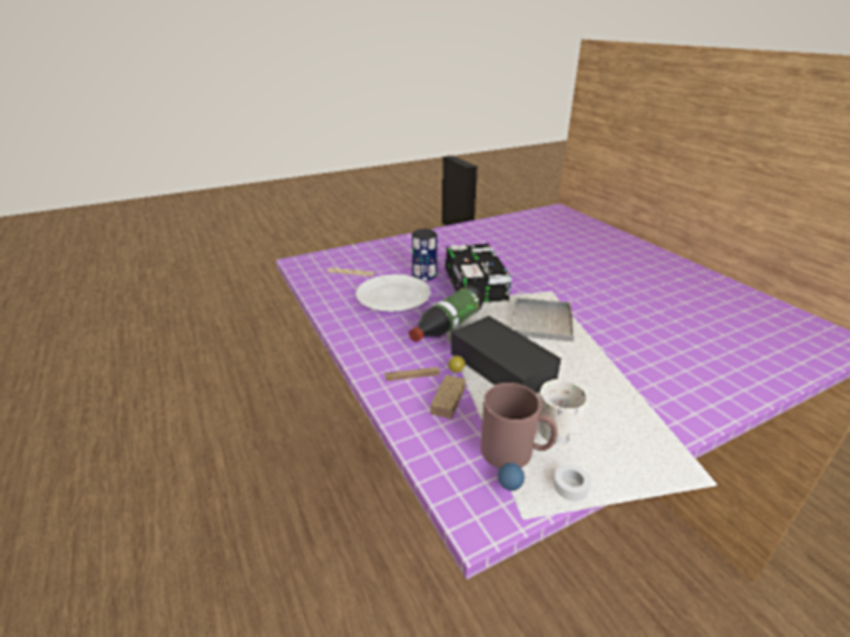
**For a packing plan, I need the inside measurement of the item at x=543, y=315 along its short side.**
Approximately 12.1 cm.

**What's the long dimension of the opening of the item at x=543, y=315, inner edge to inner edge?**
Approximately 13.8 cm.

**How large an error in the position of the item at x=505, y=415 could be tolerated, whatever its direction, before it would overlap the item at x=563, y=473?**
Approximately 2.9 cm.

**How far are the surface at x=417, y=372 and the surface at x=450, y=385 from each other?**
Approximately 8.5 cm.

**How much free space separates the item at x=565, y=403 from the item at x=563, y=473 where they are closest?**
Approximately 5.5 cm.

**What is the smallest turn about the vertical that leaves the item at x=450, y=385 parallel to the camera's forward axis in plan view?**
Approximately 20°.

